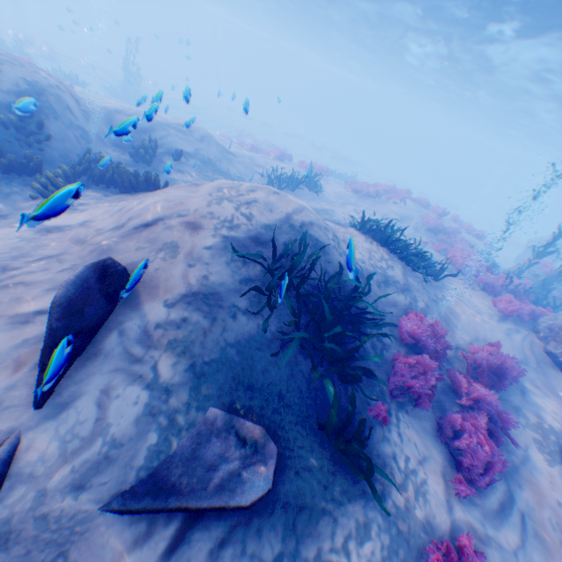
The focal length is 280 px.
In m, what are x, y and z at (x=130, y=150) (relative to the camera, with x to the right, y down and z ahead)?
(-5.63, -4.88, 10.51)

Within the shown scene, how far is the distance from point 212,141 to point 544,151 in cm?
5866

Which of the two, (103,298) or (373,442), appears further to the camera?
(373,442)

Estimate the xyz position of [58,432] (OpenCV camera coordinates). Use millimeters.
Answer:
(-2356, 1604, 2975)

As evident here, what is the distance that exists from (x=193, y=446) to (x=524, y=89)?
35.6m

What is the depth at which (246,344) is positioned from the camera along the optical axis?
14.1 ft

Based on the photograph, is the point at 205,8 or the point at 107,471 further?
the point at 205,8

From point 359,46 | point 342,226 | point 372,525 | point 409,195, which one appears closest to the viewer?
point 372,525

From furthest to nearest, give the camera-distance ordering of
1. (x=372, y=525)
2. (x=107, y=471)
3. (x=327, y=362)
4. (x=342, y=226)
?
(x=342, y=226) → (x=327, y=362) → (x=372, y=525) → (x=107, y=471)

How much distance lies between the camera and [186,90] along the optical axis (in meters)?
6.01

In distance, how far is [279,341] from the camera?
462 centimetres

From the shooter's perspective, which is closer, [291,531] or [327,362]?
[291,531]

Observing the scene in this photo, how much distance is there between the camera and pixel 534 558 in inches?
165

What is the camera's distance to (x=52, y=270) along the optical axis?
4453mm

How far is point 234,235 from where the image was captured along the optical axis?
5.29 metres

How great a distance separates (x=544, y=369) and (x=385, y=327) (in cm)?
569

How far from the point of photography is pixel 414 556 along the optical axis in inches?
139

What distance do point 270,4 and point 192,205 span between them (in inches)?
1701

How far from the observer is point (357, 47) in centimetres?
3559

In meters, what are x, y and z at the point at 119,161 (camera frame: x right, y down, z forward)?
(-5.62, -4.18, 9.80)

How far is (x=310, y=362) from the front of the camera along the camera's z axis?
15.6ft

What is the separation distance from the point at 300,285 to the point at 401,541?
3.68 meters

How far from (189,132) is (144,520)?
13634 millimetres
